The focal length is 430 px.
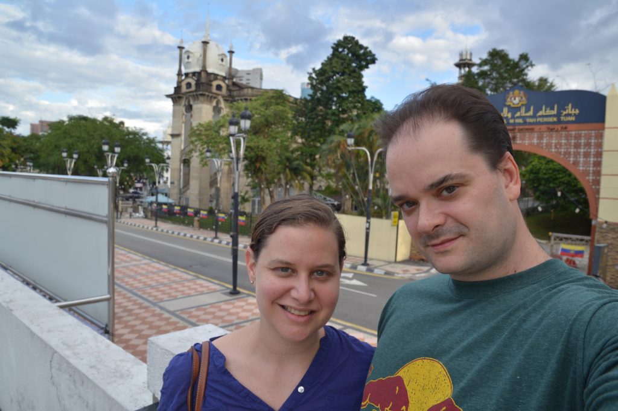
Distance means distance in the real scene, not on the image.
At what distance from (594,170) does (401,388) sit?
53.9 feet

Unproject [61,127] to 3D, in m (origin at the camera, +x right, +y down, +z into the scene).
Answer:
(-22.74, -7.22, 39.22)

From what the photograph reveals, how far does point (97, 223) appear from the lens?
416cm

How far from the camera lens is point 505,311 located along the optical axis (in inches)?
45.4

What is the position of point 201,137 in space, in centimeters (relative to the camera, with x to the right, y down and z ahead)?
(-693, -441, 2758)

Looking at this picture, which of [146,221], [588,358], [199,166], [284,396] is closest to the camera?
[588,358]

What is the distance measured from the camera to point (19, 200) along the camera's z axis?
19.1ft

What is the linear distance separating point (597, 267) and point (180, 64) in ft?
138

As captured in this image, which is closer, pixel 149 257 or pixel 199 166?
pixel 149 257

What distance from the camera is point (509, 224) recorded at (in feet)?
4.01

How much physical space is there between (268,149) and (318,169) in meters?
3.74

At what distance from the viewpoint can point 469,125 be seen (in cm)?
124

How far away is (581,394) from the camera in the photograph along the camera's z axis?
3.04 ft

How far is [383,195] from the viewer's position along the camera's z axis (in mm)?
20156

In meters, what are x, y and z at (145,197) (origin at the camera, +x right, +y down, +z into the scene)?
(-19.38, -0.93, 50.41)

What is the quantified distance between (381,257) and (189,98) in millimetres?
30796

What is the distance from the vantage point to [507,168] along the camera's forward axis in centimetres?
128

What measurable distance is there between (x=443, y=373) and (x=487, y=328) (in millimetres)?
177

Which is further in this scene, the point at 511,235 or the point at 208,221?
the point at 208,221

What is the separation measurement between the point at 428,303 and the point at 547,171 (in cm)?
2882

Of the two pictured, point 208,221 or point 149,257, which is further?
point 208,221

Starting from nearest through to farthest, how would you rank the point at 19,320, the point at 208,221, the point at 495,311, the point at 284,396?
the point at 495,311 < the point at 284,396 < the point at 19,320 < the point at 208,221

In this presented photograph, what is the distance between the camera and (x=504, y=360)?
1.06 m
